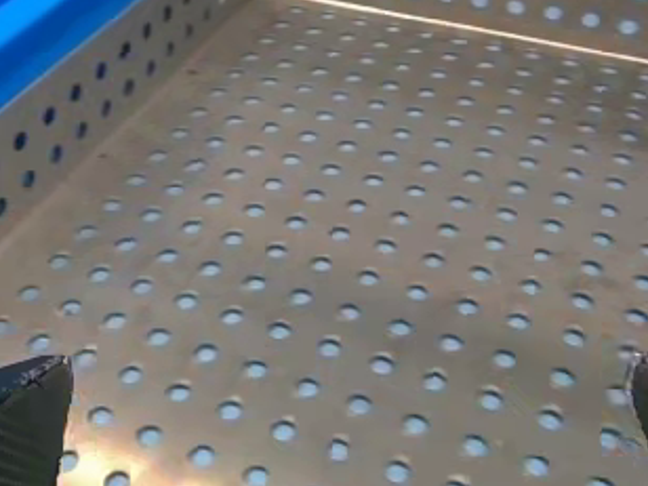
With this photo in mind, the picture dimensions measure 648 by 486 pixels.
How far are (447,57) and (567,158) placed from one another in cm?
8.6

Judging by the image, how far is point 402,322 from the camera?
10.01 inches

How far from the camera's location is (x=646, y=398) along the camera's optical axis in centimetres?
10.3

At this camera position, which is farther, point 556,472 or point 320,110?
point 320,110

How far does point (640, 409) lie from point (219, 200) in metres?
0.21

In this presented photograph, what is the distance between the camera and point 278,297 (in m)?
0.26

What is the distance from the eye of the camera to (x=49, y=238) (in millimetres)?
275

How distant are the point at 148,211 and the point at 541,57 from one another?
193mm

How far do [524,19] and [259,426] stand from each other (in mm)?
246

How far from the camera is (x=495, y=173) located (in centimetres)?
31.2

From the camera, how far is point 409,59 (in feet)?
1.23

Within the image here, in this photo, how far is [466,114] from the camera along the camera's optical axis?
342 mm

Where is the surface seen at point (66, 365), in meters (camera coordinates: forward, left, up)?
(0.097, 0.031, -0.015)

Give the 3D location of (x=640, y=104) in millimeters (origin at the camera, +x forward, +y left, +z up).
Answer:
(353, -127, 56)

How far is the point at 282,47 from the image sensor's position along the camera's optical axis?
0.38 meters

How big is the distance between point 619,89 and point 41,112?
234 mm

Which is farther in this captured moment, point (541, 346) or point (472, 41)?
point (472, 41)

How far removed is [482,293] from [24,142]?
155mm

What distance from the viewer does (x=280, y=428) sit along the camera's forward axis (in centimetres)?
22.4

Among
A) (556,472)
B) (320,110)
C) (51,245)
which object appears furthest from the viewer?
(320,110)

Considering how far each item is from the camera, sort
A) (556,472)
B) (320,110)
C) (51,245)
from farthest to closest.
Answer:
(320,110) > (51,245) > (556,472)

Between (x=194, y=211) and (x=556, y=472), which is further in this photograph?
(x=194, y=211)

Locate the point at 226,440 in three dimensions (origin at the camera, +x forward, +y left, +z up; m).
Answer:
(0.218, 0.026, -0.052)
